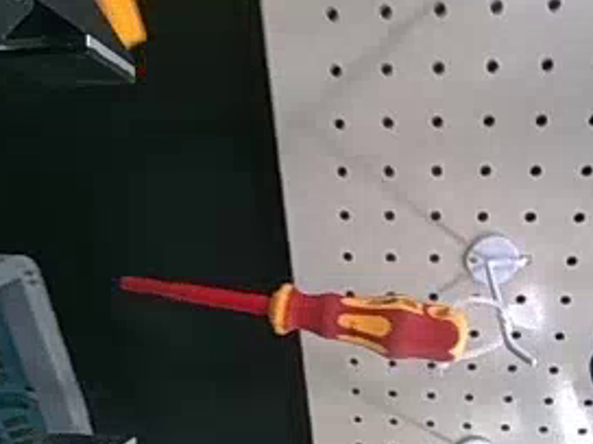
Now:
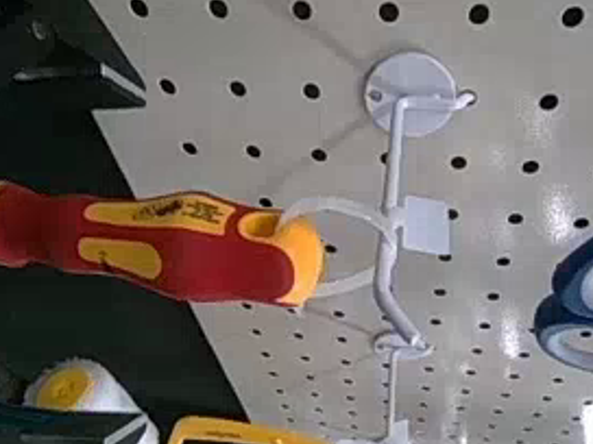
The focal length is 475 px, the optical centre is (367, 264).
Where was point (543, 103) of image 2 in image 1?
[568, 261]
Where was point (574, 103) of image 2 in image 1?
[586, 261]
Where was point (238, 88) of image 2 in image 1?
[391, 257]
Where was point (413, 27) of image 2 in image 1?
[495, 224]
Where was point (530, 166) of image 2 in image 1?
[565, 299]
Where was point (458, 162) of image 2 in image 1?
[521, 298]
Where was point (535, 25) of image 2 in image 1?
[560, 222]
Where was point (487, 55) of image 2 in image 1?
[535, 237]
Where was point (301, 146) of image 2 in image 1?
[423, 291]
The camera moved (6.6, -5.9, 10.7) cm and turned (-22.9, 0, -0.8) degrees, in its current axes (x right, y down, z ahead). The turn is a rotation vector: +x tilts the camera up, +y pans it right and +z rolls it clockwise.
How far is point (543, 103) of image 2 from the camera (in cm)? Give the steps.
In image 1: (568, 261)
Lens distortion: small
Corrected for the turn = (568, 261) rotated by (22.9, 0, 0.8) degrees = (587, 63)
Parallax in x = 587 − 543 = 44 px
Pixels from centre = 587 − 367 = 220 px
Depth = (focal length × move right − pixels from centre × move ahead) ÷ parallax = (475 × 6.6 − 220 × 10.7) ÷ 44 = (3135 − 2354) ÷ 44 = 781 ÷ 44 = 17.8 cm
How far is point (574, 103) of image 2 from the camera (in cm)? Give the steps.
In image 1: (586, 261)
Lens distortion: small
Corrected for the turn = (586, 261) rotated by (22.9, 0, 0.8) degrees = (606, 63)
Parallax in y = 63 − 103 = -40 px
Pixels from centre = 63 − 264 = -201 px
Depth = (focal length × move down − pixels from centre × move ahead) ÷ parallax = (475 × (-5.9) − (-201) × 10.7) ÷ (-40) = (-2802.5 − (-2150.7)) ÷ (-40) = -651.8 ÷ (-40) = 16.3 cm
